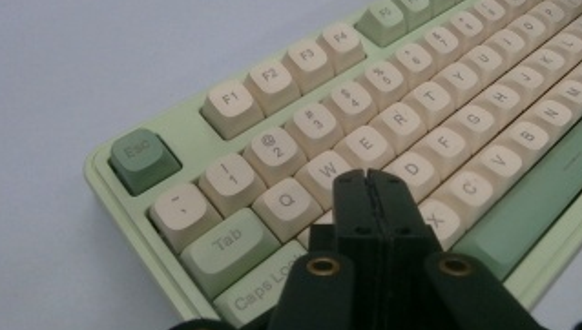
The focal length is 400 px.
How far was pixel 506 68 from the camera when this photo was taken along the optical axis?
169 mm

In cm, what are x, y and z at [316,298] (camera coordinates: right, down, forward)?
(0.4, 2.1, 6.2)

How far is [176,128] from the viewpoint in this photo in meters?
0.149

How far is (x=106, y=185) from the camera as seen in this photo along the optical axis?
0.448ft

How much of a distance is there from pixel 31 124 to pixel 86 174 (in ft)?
0.246

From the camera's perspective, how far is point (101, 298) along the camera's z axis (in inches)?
5.62

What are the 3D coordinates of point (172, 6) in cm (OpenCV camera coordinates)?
(-7.0, -9.4, 24.4)

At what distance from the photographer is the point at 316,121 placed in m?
0.143

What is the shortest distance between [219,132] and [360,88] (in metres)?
0.056

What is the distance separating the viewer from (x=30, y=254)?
154mm

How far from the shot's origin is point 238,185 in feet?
0.423

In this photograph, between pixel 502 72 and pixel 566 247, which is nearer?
pixel 566 247

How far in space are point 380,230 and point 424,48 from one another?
0.120 metres

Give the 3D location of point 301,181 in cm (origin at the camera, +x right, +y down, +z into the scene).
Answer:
(0.4, 0.6, 13.5)

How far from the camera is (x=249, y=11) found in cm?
24.0

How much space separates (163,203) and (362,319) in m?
0.075

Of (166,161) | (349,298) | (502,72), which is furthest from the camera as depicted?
(502,72)

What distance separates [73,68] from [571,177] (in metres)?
0.234

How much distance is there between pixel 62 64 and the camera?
0.216 metres

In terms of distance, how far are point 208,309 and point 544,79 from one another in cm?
16.1

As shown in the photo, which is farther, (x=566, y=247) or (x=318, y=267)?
(x=566, y=247)

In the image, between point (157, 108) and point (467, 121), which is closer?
point (467, 121)

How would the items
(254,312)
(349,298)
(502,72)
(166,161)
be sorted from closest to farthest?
(349,298) → (254,312) → (166,161) → (502,72)
